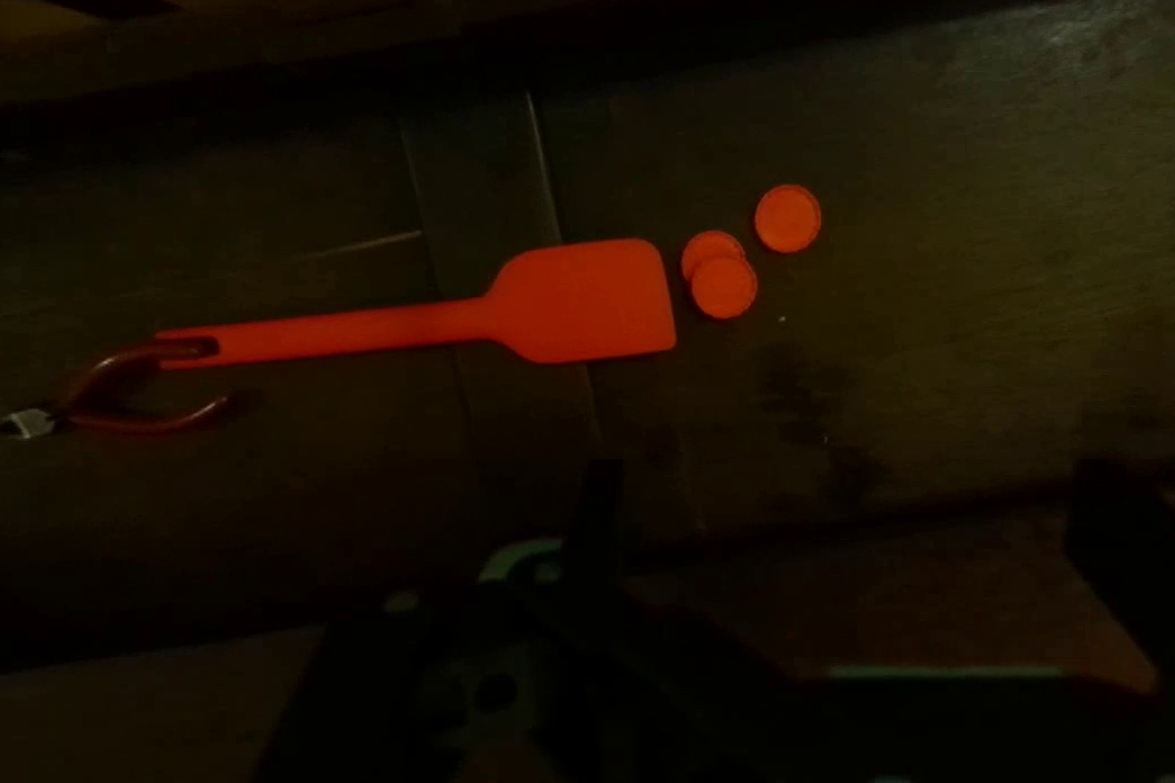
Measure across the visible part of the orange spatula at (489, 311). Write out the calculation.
Actual span ≈ 23.0 cm
Endpoints: (216, 341), (668, 293)
Span in the image = √((668 - 216)² + (341 - 293)²) = 455 px
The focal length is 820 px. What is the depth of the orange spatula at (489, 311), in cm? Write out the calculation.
Depth = focal length × actual span / span in the image = 820 × 23.0 / 455 = 41.5 cm
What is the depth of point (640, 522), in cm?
43.6
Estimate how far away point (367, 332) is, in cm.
40.7
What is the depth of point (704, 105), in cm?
38.7
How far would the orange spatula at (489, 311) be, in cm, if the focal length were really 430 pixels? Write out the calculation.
Depth = focal length × actual span / span in the image = 430 × 23.0 / 455 = 21.7 cm
